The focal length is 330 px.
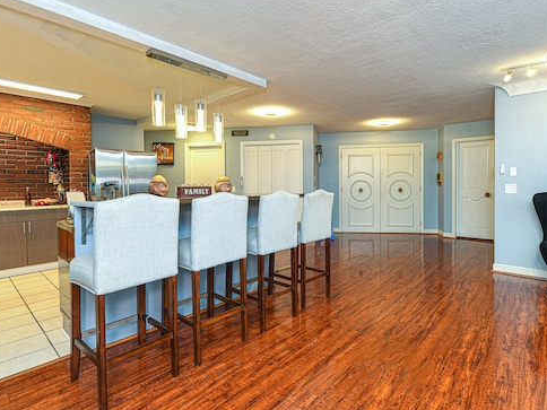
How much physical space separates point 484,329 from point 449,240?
4.25 metres

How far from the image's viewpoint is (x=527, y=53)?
274cm

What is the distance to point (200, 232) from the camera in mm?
2186

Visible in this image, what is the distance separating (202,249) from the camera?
7.26 ft

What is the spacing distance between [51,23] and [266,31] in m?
1.56

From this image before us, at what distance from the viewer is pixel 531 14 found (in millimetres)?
2086

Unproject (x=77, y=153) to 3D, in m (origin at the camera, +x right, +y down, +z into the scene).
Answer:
(-2.86, -0.78, 5.18)

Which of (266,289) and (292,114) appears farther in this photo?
(292,114)

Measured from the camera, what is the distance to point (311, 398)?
1.80 metres

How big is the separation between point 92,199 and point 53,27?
52.1 inches

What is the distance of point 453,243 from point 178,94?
5316mm

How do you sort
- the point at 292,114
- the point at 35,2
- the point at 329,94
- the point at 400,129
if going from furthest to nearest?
the point at 400,129 > the point at 292,114 > the point at 329,94 > the point at 35,2

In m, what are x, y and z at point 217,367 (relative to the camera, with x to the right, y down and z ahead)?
(-0.34, 1.02, 2.16)

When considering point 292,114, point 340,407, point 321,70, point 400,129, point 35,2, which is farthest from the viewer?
point 400,129

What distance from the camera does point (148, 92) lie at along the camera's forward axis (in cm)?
433

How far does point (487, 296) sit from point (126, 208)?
3293mm

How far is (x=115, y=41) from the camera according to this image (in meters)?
2.63

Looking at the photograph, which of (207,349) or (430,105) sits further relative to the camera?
(430,105)

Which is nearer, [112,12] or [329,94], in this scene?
[112,12]

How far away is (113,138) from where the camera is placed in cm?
578

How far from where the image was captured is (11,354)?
2.50m

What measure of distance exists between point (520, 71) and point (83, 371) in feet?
15.2

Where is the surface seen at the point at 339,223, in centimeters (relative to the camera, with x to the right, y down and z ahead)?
(157, 41, 760)
